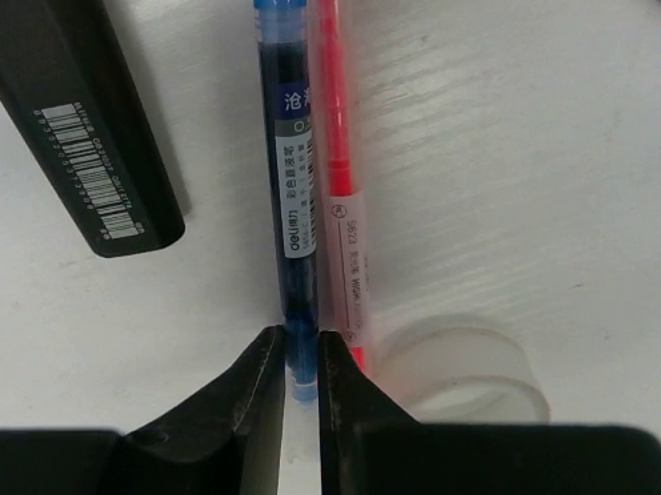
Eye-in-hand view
Estimate how far from the lens the surface at (619, 346) is. I need it in cm.
16.3 cm
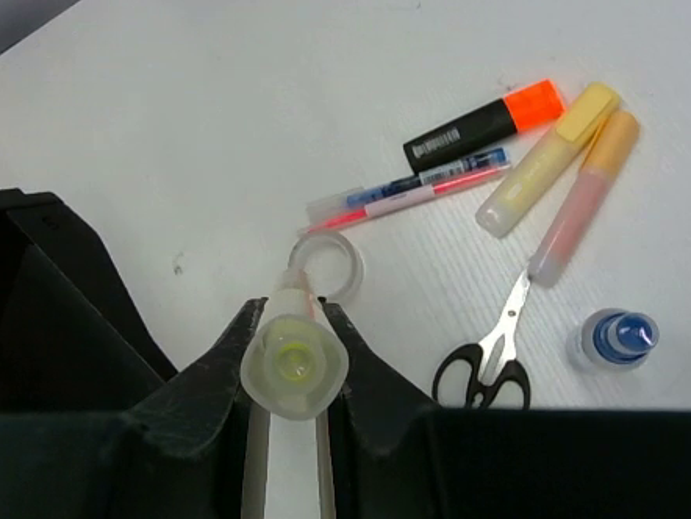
Estimate how far from the lens the surface at (333, 166) is. I need it in cm.
45.0 cm
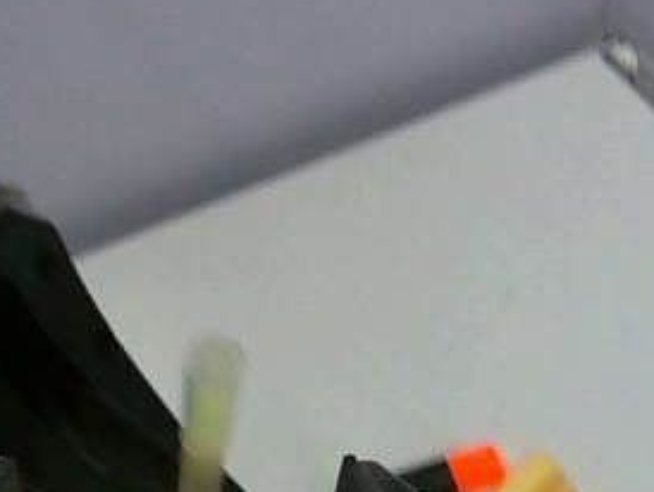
Estimate how far from the lens the surface at (633, 373) is. I need it in cm.
65.7 cm
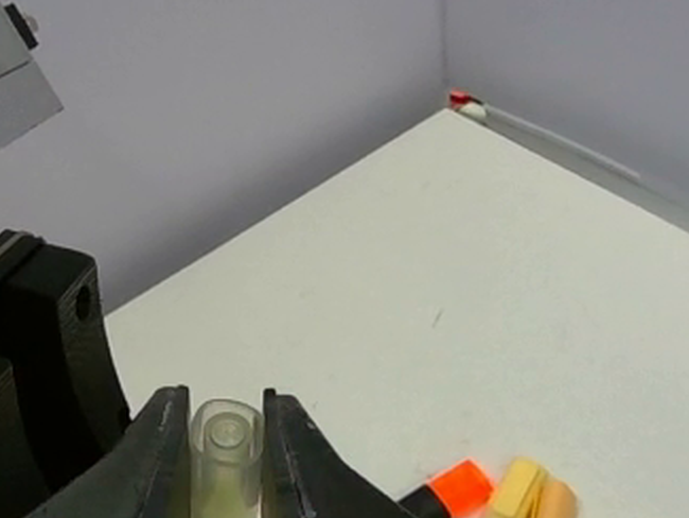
Estimate how far from the lens the surface at (683, 506) is. I need it in cm.
50.3 cm
